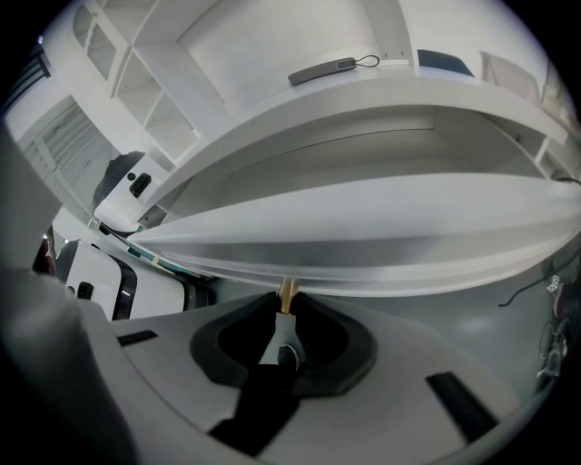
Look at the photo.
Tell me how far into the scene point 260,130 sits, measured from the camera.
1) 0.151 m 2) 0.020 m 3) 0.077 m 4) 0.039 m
3
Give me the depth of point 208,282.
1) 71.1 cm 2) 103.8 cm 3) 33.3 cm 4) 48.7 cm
2
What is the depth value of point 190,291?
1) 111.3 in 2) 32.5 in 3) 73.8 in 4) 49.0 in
2
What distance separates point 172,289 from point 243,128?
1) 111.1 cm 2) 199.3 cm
1
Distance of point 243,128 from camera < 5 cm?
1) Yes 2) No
2
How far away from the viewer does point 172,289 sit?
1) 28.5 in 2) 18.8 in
1
